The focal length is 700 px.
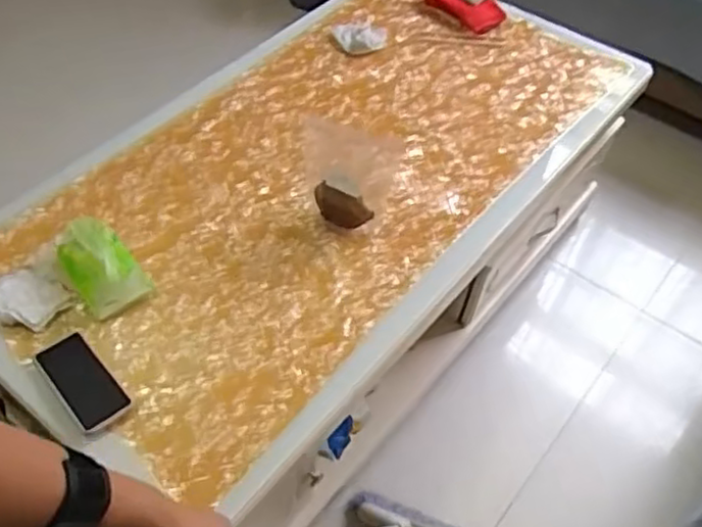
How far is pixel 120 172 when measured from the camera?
1.252 meters

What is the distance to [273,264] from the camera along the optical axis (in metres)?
1.166

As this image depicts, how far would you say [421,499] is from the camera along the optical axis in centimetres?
138.9

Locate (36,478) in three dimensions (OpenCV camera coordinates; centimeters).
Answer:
(-19.8, 13.5, 42.4)

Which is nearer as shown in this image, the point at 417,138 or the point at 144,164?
the point at 144,164

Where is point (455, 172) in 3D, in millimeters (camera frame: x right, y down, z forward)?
(193, -172, 1362)

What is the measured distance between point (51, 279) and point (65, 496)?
72.9cm

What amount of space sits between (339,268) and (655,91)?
125.4 cm

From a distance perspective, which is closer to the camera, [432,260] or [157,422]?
[157,422]

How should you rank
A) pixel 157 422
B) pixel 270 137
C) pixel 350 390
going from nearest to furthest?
pixel 157 422, pixel 350 390, pixel 270 137

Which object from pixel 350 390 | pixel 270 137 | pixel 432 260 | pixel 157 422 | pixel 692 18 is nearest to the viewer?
pixel 157 422

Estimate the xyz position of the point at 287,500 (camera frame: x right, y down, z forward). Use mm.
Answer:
(-108, 390, 1143)

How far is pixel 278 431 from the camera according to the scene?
0.981m

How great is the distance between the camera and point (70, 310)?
1056mm

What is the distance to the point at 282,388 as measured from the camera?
1.019 m

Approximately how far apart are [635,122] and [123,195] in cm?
140.4

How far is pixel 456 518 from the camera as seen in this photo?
136.9 centimetres

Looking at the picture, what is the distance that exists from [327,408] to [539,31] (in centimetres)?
107.4

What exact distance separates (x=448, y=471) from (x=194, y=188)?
0.742 metres

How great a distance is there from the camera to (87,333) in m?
1.042

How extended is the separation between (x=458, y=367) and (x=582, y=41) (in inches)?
30.94

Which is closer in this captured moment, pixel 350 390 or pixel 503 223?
pixel 350 390

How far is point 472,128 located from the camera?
56.79 inches
